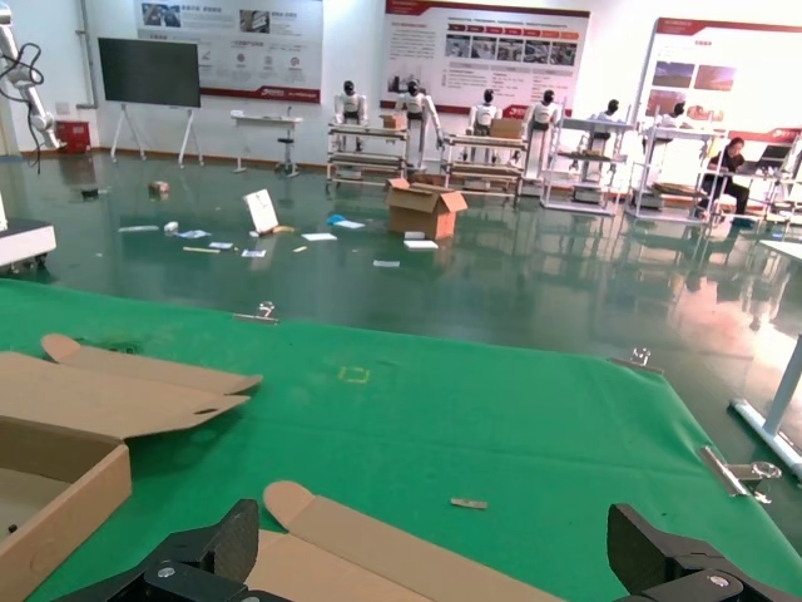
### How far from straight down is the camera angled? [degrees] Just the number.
70

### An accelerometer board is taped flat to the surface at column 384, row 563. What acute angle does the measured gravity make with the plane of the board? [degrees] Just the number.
88

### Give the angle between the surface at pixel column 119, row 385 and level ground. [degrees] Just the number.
16

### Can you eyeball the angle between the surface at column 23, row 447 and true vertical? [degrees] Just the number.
7

